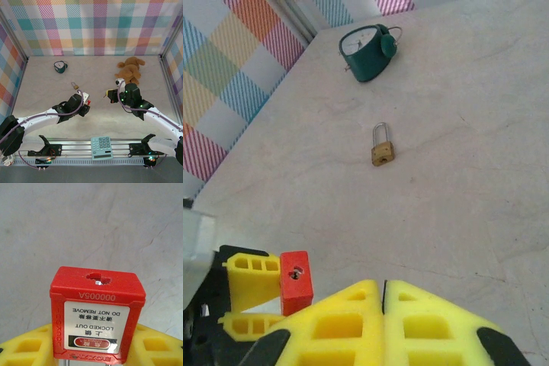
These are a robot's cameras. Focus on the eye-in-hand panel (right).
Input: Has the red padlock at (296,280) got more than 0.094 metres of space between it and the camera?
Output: Yes
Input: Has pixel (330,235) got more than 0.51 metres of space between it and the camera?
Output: No
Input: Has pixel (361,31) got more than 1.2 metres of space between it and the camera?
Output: No
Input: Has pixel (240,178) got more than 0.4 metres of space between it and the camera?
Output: Yes
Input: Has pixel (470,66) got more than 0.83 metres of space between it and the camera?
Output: No
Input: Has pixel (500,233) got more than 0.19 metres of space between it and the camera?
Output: Yes
